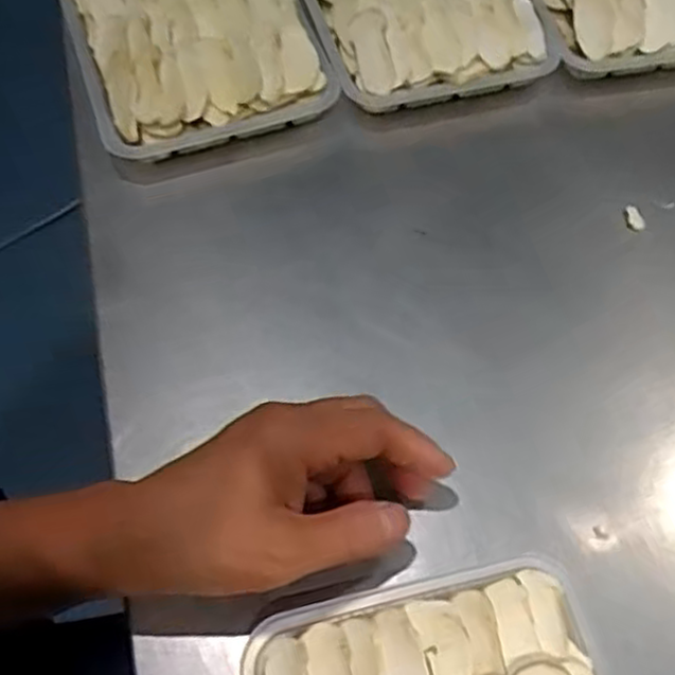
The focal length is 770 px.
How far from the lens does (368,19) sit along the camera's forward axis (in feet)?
1.541

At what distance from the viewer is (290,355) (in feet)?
1.253

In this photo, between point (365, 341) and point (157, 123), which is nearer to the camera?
point (365, 341)

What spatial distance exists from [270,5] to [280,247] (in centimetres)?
16.1

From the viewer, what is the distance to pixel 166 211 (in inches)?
17.42

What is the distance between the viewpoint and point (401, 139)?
0.464 metres

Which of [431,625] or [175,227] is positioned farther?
[175,227]

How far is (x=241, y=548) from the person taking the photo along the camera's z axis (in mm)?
280

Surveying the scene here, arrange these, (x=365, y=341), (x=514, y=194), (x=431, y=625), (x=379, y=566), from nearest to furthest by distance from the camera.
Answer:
1. (x=431, y=625)
2. (x=379, y=566)
3. (x=365, y=341)
4. (x=514, y=194)

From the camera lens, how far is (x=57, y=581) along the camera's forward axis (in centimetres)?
29.8

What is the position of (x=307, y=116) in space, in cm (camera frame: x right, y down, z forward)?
(-1.6, -12.8, 45.9)

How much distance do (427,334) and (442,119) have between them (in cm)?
15.3

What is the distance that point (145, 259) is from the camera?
42.4 cm

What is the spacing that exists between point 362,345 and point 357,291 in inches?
1.15

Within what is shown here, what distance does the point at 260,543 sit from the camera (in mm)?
282

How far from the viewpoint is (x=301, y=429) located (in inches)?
11.63

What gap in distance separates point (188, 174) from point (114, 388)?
0.462ft

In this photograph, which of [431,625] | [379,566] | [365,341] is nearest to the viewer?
[431,625]

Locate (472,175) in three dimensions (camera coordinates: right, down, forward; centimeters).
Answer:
(7.9, -9.3, 44.6)

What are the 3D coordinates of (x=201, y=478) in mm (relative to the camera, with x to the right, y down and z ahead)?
(-50, 53, 287)

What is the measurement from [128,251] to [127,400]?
0.090m

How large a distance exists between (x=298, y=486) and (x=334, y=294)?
0.429 ft

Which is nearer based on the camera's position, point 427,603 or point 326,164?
point 427,603
